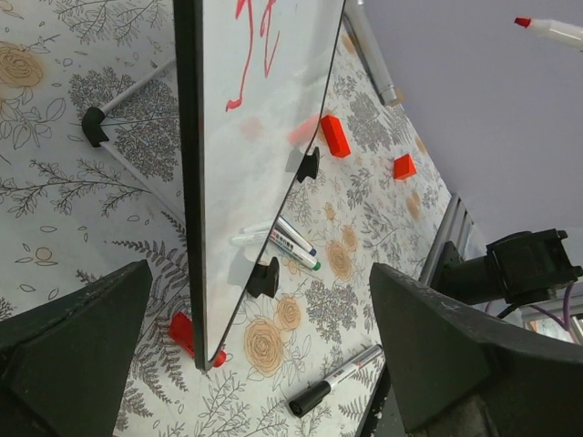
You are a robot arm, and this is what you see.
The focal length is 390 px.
If I'm looking through this camera, how far away is the spot at pixel (183, 291)?
A: 25 cm B: 13 cm
A: 25 cm

I need the depth offset of the spot at pixel (458, 135) relative to the spot at pixel (290, 179), please.
A: 22 cm B: 98 cm C: 47 cm D: 11 cm
C: 47 cm

Which is closer: the spot at pixel (439, 262), the spot at pixel (83, 178)?
A: the spot at pixel (83, 178) B: the spot at pixel (439, 262)
A: the spot at pixel (83, 178)

How far is the spot at pixel (302, 214) from me, looking through this camera?
A: 65 cm B: 39 cm
B: 39 cm

How far into the scene is the spot at pixel (188, 187), counting from the camera?
A: 55 cm B: 6 cm C: 12 cm D: 26 cm
C: 12 cm

How distant is the spot at pixel (458, 135) from the spot at pixel (188, 187)?
A: 37 cm B: 79 cm
B: 79 cm

Can you measure the spot at pixel (439, 262) to the spot at pixel (290, 179)?
A: 51 cm B: 36 cm
B: 36 cm

